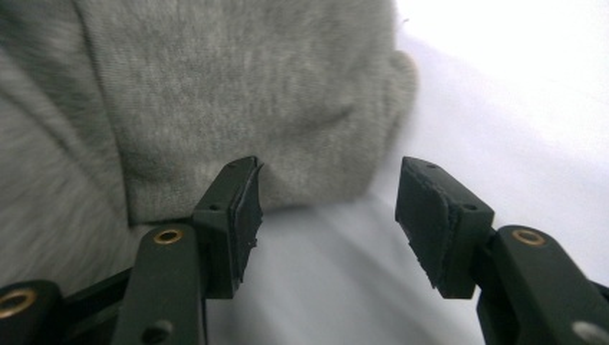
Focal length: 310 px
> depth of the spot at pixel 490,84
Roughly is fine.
5 in
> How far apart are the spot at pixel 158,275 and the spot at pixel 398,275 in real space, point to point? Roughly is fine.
3 in
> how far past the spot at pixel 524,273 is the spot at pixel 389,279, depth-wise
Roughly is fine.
2 in
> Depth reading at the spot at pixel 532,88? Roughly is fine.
5 in
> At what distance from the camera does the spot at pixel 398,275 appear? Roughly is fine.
4 in
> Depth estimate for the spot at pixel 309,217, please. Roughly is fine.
5 in
